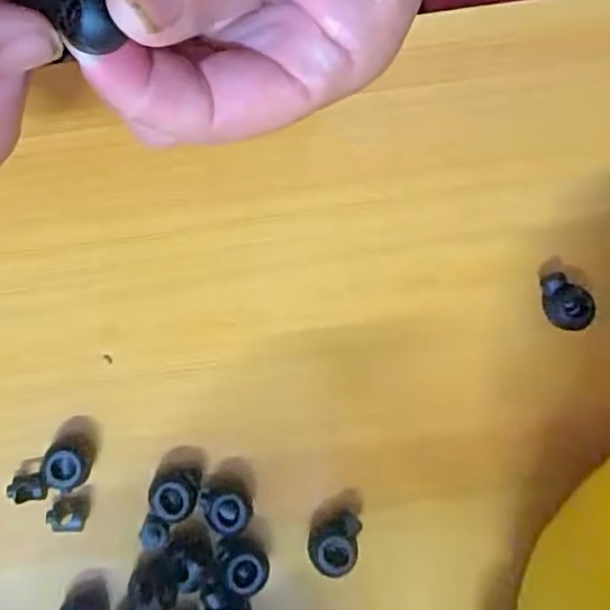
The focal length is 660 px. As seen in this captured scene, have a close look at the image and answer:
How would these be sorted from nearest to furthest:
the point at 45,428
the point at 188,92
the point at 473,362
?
1. the point at 188,92
2. the point at 45,428
3. the point at 473,362

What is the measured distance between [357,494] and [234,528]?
4.4 centimetres

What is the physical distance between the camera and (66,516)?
227 millimetres

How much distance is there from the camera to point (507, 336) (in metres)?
0.258

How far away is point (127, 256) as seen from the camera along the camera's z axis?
0.769 ft

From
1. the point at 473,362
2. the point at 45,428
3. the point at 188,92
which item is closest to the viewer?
the point at 188,92

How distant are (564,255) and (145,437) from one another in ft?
0.538

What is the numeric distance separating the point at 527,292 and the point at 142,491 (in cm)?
15.3

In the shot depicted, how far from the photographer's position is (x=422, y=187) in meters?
0.256

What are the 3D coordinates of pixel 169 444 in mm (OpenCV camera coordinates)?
(-48, 46, 239)

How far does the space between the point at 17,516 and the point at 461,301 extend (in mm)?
170

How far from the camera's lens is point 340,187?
247 millimetres

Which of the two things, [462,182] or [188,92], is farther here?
[462,182]

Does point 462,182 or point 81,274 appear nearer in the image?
point 81,274

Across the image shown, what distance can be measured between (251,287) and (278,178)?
4.1 centimetres

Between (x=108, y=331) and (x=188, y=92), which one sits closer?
(x=188, y=92)

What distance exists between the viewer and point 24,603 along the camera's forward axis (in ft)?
0.758

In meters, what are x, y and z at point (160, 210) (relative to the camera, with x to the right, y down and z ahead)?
(-0.053, -0.035, 0.236)

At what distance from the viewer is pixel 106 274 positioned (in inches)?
9.18

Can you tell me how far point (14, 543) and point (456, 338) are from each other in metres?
0.166

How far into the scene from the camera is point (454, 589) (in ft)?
0.829

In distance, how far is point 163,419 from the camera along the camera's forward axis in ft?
0.783

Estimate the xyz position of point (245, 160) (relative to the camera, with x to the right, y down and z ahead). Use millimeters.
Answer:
(-22, -54, 240)
